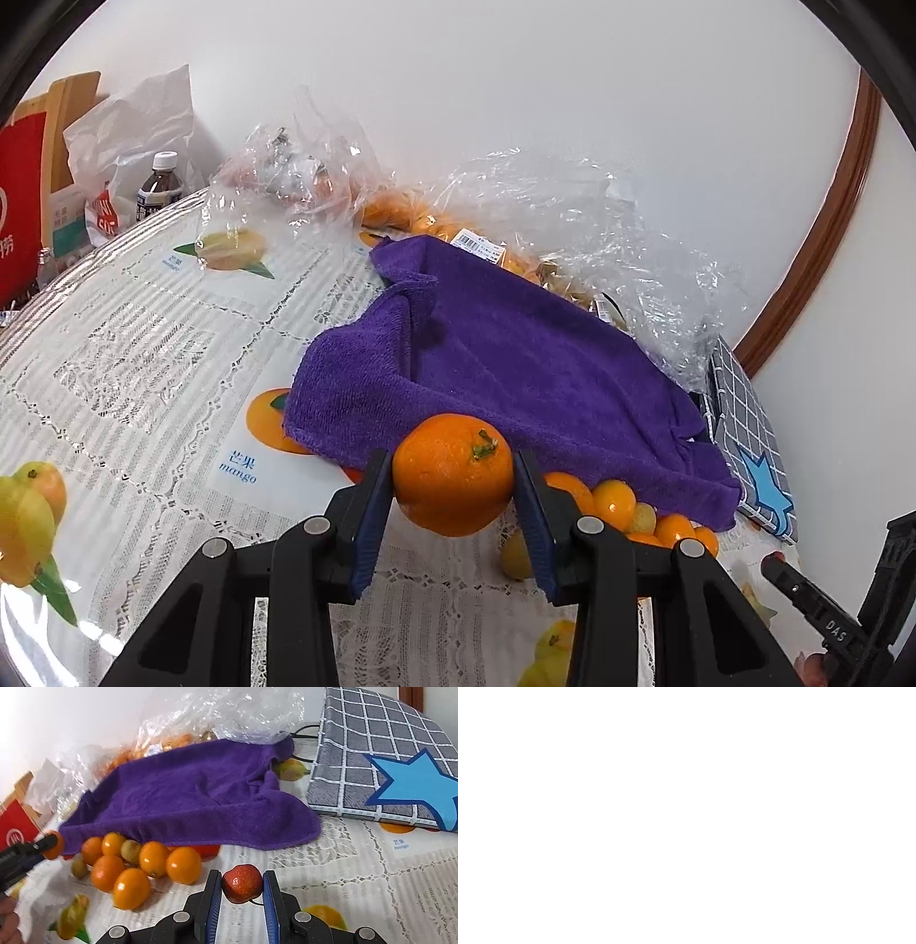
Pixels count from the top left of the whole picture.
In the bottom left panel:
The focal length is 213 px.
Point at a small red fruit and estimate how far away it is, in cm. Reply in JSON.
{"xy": [241, 884], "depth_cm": 10.8}
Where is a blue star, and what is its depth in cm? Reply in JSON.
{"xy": [398, 765], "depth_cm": 21.1}
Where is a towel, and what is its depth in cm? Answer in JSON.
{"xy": [186, 791], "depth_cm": 29.7}
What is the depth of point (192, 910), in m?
0.082
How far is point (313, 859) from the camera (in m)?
0.172
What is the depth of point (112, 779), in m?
0.376
